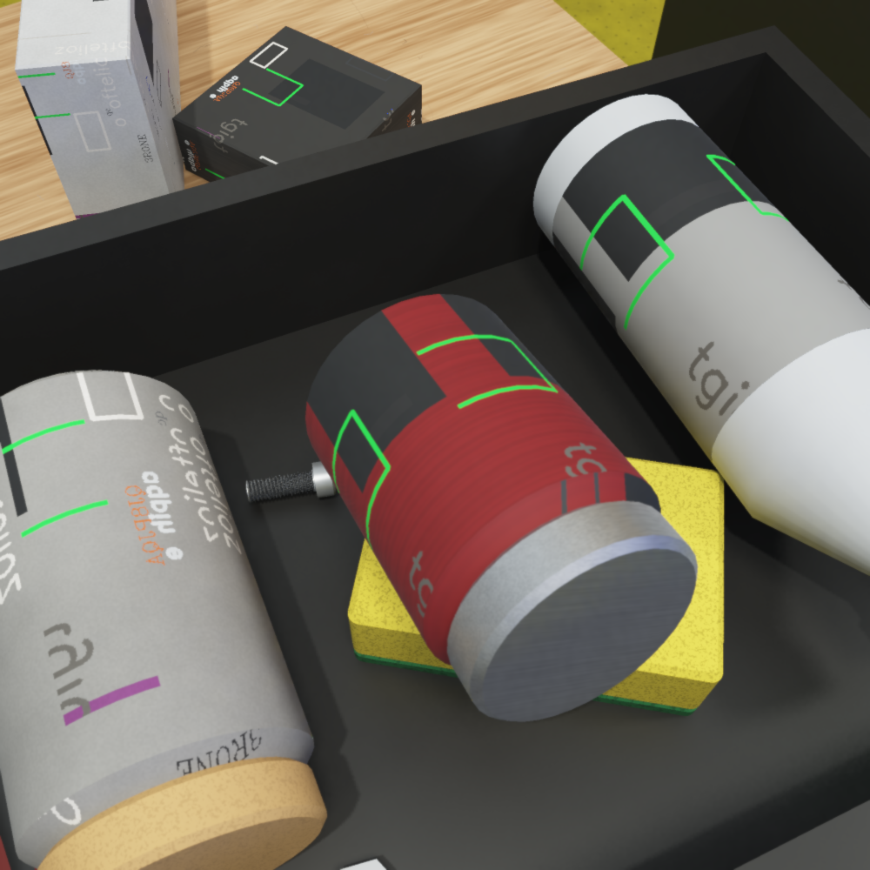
What depth does the camera see the bolt at (292, 485) at? Report lengths in m. A rough figure will do.
0.33 m
the jar at (497, 508) vs point (545, 241), which is further away
point (545, 241)
Which is nearer to the camera, would you say: point (814, 416) or the box at (291, 107)?
point (814, 416)
How far is point (233, 295) from me, looking through this camera? Report lengths in m. A rough figure will do.
0.35 m
Can you measure the jar at (497, 508) to the box at (291, 107)? Report lengths in m. A rough figure will do.
0.26 m
Of point (148, 391) and point (699, 54), which one is farther from the camera?
point (699, 54)
